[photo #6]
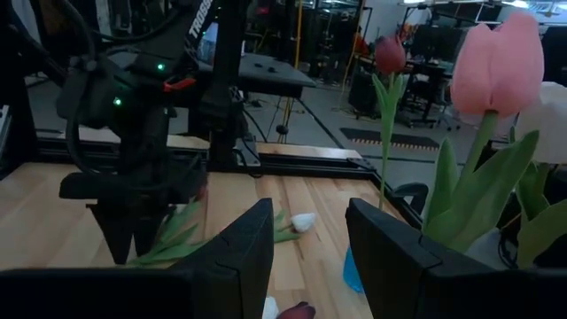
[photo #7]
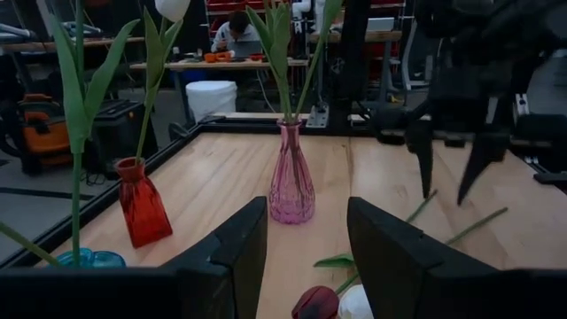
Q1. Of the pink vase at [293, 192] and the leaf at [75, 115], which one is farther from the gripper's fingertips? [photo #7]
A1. the pink vase

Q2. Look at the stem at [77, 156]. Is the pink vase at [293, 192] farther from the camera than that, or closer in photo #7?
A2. farther

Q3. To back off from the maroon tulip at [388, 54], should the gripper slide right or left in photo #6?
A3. left

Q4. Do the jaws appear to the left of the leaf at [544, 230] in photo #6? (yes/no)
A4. yes

